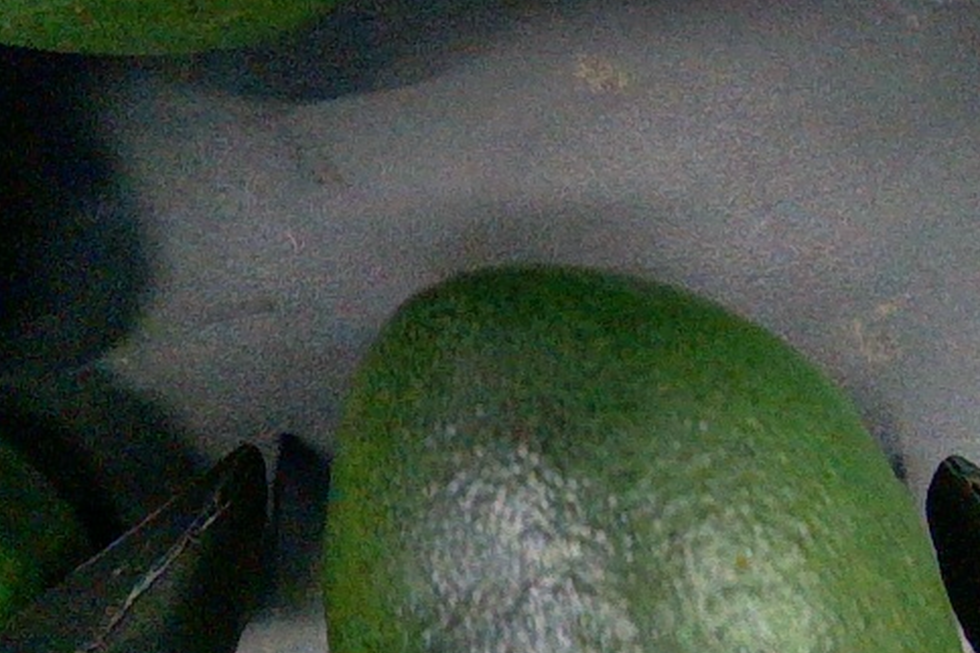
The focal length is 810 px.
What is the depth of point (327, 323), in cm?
10.6
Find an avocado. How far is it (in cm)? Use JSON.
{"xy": [625, 544], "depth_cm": 6.0}
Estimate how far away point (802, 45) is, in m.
0.10
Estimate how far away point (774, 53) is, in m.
0.10
